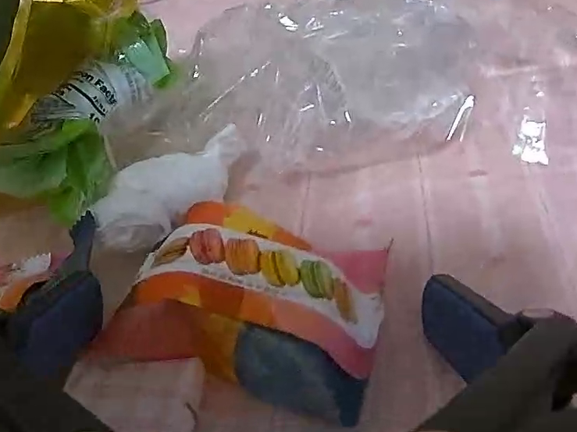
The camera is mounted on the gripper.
If you nudge a selection box from the macaron packet at (283,317) to the white tissue on this image using arrow keys, do you press left or right?
Left

Should a gripper that must stay clear of the macaron packet at (283,317) avoid moving left from the white tissue, as seen by the camera?
No

